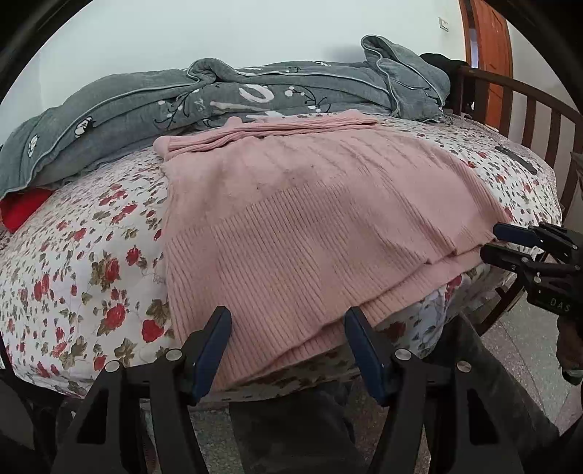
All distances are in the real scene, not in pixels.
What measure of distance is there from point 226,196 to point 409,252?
0.441ft

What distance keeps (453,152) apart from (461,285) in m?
0.21

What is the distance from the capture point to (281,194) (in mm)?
154

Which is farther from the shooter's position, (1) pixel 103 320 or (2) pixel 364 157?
(2) pixel 364 157

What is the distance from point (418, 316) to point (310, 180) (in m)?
0.12

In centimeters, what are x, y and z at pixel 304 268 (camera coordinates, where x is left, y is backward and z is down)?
(-0.9, -12.5, 0.8)

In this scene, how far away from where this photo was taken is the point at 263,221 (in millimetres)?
142

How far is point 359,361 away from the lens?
0.269ft

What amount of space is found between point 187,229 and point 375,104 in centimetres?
73.9

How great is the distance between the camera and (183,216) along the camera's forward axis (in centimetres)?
14.8

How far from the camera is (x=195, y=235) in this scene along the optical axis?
0.450 feet

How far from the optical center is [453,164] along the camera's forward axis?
0.644 ft

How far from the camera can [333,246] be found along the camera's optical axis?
13.3cm

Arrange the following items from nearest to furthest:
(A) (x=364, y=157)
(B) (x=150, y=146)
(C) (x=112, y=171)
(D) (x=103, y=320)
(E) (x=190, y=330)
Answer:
(E) (x=190, y=330), (D) (x=103, y=320), (A) (x=364, y=157), (C) (x=112, y=171), (B) (x=150, y=146)

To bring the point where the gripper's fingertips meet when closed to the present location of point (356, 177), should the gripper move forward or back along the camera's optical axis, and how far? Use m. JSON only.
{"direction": "forward", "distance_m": 0.039}

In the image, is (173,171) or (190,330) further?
(173,171)

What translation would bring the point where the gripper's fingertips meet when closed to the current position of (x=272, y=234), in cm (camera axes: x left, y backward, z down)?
(0.9, -0.7, -4.6)

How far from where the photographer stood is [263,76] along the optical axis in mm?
497

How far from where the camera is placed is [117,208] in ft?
0.62

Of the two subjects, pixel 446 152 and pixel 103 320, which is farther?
pixel 446 152

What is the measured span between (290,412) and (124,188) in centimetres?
32.5

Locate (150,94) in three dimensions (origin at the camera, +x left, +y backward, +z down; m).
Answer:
(0.371, -0.406, -0.432)

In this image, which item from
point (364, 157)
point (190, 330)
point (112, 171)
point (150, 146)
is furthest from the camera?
point (150, 146)

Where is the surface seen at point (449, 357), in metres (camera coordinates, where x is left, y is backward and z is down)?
(-0.206, -0.209, 0.133)

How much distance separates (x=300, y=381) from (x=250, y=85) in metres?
0.66

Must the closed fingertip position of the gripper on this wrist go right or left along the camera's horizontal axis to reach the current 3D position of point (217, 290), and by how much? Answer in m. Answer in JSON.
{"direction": "left", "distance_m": 0.038}

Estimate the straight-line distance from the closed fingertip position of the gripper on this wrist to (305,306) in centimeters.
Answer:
2.1
